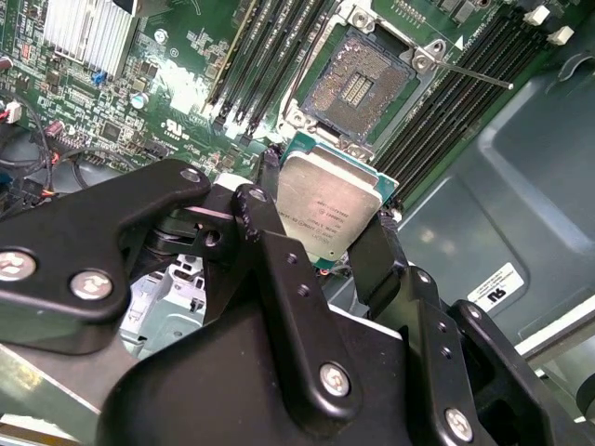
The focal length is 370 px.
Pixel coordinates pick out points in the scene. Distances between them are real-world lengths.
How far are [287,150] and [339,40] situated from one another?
11.5 centimetres

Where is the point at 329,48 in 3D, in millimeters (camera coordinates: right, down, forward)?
(20, -106, 225)

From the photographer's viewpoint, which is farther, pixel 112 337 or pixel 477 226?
pixel 477 226

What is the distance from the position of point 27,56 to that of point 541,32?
31.4cm

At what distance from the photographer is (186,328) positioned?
256mm

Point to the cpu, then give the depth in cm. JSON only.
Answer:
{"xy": [327, 207], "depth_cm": 14.7}

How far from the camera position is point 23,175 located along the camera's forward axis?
25.8 cm

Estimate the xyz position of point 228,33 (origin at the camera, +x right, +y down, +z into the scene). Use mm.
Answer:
(-41, -114, 222)

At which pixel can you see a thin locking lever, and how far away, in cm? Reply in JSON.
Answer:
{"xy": [474, 75], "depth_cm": 19.1}

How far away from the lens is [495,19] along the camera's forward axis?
0.214m

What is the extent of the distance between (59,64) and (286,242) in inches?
9.09

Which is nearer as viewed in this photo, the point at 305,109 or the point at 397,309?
the point at 397,309

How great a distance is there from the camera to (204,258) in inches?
4.32

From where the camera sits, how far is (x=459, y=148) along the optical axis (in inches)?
10.30

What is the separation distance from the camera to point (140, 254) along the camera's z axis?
100 millimetres

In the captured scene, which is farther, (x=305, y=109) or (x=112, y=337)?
(x=305, y=109)

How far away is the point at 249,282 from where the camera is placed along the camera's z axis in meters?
0.092

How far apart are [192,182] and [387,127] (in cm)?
18.4

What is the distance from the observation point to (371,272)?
139 millimetres
